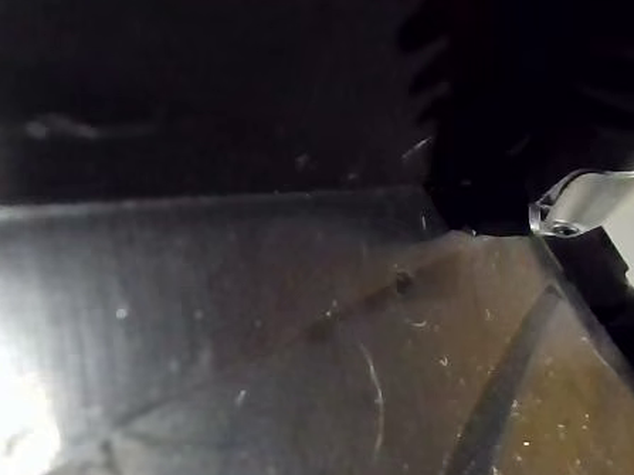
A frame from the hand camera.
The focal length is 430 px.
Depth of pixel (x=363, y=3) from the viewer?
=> 2.5 in
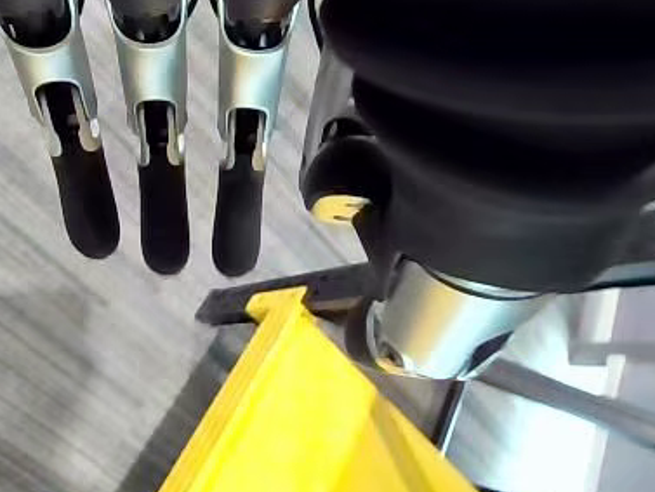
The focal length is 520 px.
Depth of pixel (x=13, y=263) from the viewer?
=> 21.6 in
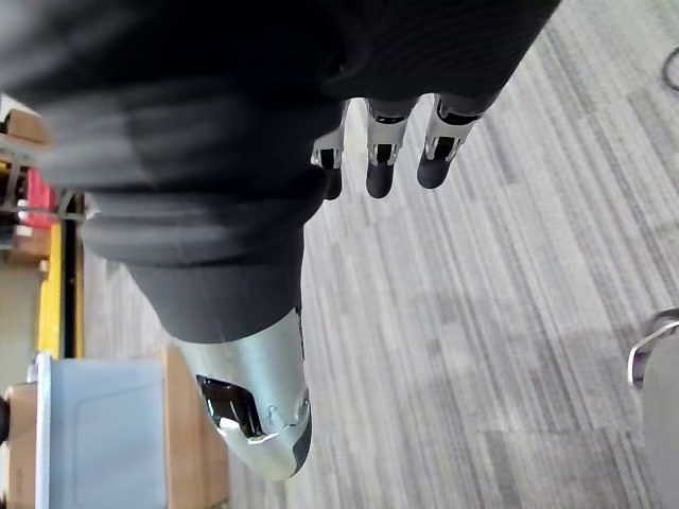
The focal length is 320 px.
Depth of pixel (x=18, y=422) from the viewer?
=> 31.1 in
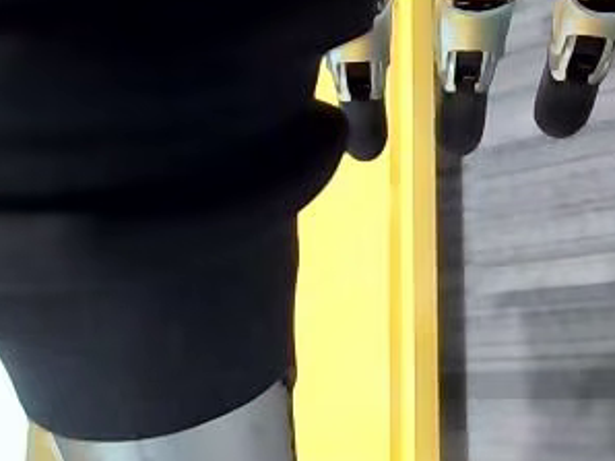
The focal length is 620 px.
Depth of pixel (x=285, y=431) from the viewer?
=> 2.7 in
